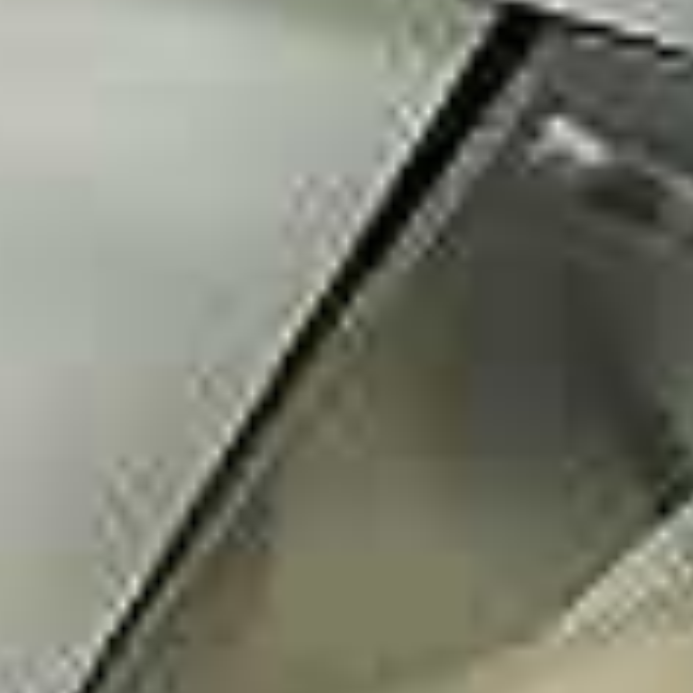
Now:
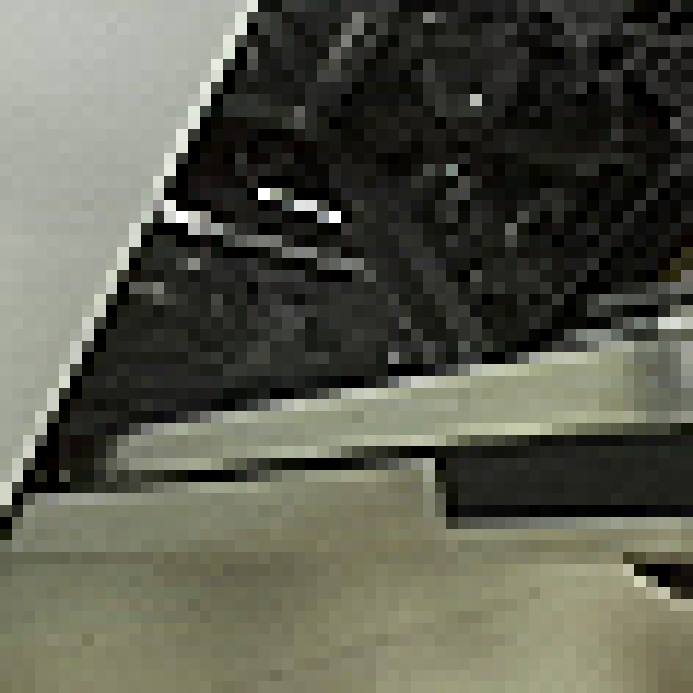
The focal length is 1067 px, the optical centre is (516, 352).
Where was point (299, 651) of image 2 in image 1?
out of view
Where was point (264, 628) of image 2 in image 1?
out of view
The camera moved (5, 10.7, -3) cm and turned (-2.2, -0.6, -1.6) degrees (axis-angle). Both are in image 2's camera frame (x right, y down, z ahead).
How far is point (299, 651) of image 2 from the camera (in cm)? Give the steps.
In image 1: out of view, so can't triangulate
Depth ≈ 112.5 cm
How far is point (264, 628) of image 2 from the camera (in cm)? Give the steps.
In image 1: out of view, so can't triangulate
Depth ≈ 112.2 cm
